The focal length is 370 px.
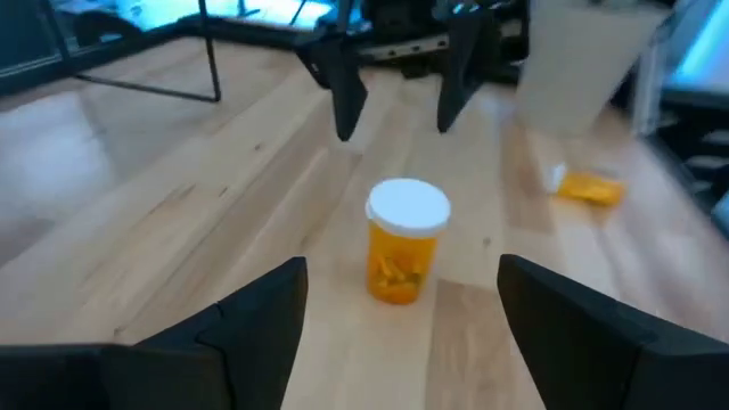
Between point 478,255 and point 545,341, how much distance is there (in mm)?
193

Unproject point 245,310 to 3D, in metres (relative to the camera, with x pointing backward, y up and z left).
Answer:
(-0.071, -0.020, 0.024)

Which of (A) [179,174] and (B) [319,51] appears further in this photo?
(A) [179,174]

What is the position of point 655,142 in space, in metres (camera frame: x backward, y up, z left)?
(-0.461, 0.083, -0.363)

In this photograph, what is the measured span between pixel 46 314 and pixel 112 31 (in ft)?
1.669

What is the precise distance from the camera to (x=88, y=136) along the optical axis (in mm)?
357

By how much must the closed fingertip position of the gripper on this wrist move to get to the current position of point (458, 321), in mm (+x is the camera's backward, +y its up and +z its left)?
(-115, -50, -45)

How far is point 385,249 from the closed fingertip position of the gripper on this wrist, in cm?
9.4

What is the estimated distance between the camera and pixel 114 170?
0.317 m

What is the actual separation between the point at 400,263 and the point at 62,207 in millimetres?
258

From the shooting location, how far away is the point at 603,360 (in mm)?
65

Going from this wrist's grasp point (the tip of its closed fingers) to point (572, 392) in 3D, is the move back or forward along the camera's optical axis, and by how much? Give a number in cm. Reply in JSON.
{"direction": "back", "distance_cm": 3.6}

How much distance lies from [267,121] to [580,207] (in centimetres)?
33.0

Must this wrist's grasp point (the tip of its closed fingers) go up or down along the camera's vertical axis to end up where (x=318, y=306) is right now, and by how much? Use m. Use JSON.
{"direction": "down", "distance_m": 0.041}

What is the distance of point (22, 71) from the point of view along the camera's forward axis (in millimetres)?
420

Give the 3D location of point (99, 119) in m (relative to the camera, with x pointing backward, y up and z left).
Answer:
(-0.386, 0.095, 0.284)

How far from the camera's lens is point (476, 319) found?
226 mm

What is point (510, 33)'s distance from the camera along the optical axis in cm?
25.5

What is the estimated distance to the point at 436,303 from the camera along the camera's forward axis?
23.4 cm

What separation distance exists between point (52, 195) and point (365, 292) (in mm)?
256

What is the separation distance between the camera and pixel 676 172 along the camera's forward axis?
1.315 feet

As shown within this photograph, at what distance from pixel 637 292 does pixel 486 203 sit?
0.125 metres

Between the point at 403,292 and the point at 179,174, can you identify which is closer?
the point at 403,292

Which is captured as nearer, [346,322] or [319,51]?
[346,322]

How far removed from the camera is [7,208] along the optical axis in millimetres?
267

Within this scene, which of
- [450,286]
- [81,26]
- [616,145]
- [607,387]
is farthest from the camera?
[81,26]

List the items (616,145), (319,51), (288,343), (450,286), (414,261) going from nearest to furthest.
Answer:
1. (288,343)
2. (414,261)
3. (450,286)
4. (319,51)
5. (616,145)
